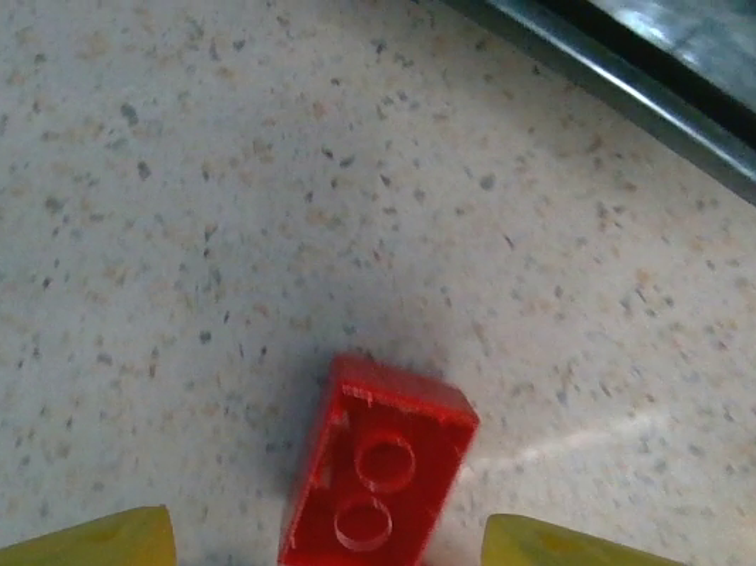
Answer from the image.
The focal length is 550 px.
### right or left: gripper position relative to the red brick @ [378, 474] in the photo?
left

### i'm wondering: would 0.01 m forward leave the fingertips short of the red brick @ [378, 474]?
yes

